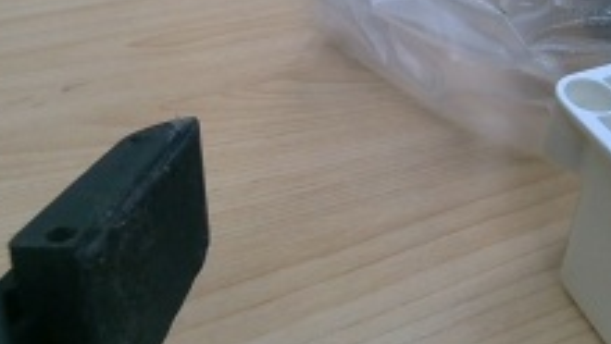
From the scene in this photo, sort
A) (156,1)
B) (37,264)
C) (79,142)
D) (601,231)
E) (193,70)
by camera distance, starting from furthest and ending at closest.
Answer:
(156,1) > (193,70) > (79,142) > (601,231) > (37,264)

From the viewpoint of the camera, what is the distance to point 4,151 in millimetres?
275

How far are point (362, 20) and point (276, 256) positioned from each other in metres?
0.11

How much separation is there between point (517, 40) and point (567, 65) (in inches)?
0.72

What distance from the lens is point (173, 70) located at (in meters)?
0.31

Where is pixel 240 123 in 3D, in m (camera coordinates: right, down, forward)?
(-0.029, -0.023, 0.281)

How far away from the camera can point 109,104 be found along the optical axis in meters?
0.29

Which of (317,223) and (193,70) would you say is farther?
(193,70)

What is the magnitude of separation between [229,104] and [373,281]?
0.12 m

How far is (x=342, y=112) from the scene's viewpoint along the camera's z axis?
285 mm

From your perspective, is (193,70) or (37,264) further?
(193,70)

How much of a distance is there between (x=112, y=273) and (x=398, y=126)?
0.22 meters

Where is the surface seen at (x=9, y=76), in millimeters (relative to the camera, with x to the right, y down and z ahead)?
(-145, -48, 310)

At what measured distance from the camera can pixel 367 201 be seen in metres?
0.25

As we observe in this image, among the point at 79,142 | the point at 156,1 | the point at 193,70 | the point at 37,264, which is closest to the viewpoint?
the point at 37,264

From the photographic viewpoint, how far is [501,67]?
0.19 m

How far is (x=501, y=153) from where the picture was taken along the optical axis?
0.858 feet

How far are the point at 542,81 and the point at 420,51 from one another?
0.06 metres

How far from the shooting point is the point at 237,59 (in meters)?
0.31

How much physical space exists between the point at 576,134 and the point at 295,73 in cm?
16.5

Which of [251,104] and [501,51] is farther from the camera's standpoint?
[251,104]

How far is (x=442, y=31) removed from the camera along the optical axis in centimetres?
20.5

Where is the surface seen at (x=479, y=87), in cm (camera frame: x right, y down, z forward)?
(6.5, -3.1, 21.7)
